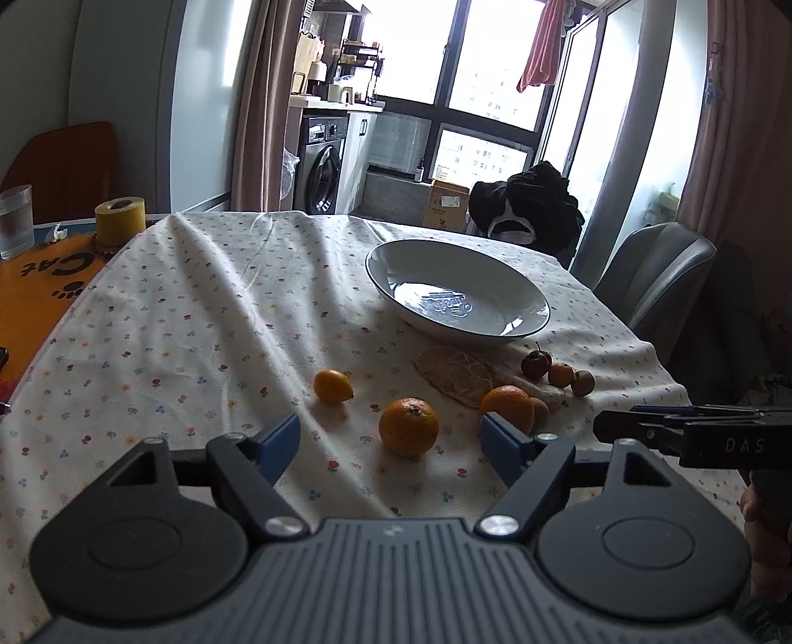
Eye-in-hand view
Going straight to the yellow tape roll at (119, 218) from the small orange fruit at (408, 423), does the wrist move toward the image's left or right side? Left.
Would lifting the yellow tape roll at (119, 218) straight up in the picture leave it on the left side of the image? Yes.
